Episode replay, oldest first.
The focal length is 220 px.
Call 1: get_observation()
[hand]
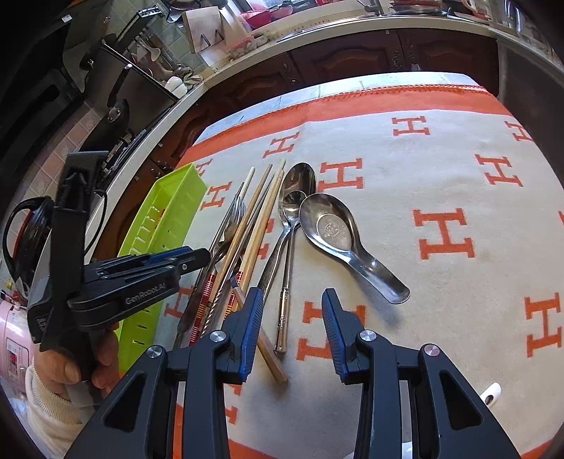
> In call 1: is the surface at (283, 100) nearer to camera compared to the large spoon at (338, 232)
No.
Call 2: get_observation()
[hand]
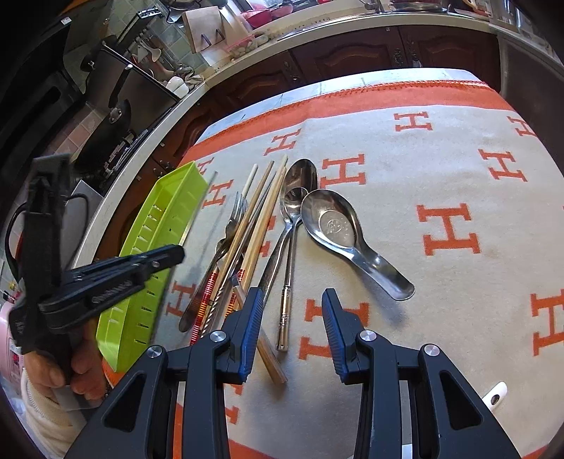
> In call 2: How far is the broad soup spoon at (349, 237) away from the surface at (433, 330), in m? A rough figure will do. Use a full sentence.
Measured in 3D, the distance from the broad soup spoon at (349, 237) to the surface at (433, 330) is 0.09 meters.
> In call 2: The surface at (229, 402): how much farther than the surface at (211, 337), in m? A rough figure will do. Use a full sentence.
Behind the surface at (211, 337), at a greater camera distance, sits the surface at (229, 402), by 0.06 meters.
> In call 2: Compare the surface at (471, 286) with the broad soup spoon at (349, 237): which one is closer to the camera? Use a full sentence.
Measured from the camera, the closer of the surface at (471, 286) and the broad soup spoon at (349, 237) is the surface at (471, 286).
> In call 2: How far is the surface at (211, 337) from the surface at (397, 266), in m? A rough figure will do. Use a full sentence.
Measured in 3D, the distance from the surface at (211, 337) to the surface at (397, 266) is 0.12 meters.
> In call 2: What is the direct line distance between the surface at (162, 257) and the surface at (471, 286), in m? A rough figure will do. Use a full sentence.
The actual distance between the surface at (162, 257) and the surface at (471, 286) is close to 0.24 meters.
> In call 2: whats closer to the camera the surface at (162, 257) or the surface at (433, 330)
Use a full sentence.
The nearer to the camera, of the surface at (162, 257) and the surface at (433, 330), is the surface at (433, 330).
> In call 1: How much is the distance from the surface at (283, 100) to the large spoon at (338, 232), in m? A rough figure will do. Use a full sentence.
distance from the surface at (283, 100) to the large spoon at (338, 232) is roughly 0.36 meters
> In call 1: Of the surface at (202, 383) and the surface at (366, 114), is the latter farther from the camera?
Yes.
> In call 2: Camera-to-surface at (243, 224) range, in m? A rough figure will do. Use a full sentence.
The photo places the surface at (243, 224) at a depth of 0.21 meters.
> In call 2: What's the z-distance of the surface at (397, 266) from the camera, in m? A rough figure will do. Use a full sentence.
The surface at (397, 266) lies at roughly 0.14 meters from the camera.
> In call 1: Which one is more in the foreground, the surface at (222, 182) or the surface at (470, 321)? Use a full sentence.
Of the two, the surface at (222, 182) and the surface at (470, 321), the one nearest the camera is the surface at (470, 321).
